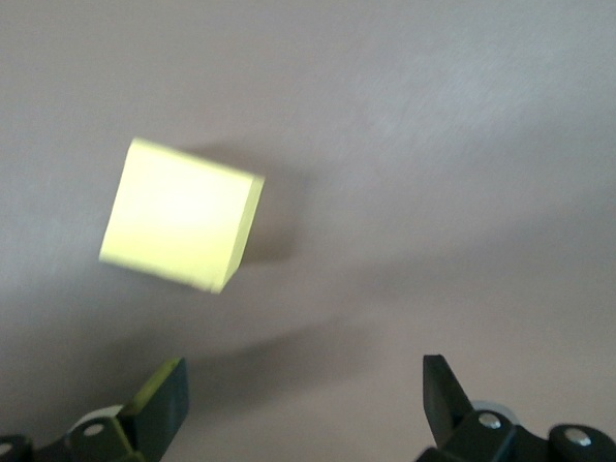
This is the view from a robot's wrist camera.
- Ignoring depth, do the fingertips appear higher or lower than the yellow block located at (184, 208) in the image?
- In the image, the fingertips appear lower than the yellow block located at (184, 208).
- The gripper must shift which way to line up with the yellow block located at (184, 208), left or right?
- The yellow block located at (184, 208)? left.
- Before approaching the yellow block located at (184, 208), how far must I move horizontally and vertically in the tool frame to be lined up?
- Go 66 mm to the left and 58 mm up.
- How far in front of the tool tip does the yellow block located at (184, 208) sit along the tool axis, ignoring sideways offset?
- 51 mm or so.
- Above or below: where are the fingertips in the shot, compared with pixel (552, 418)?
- In the shot, the fingertips are above pixel (552, 418).
